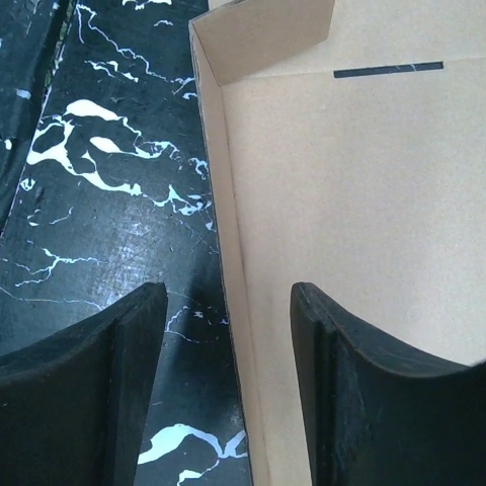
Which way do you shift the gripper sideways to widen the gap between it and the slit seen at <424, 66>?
Left.

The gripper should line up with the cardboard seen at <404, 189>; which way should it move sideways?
Right.

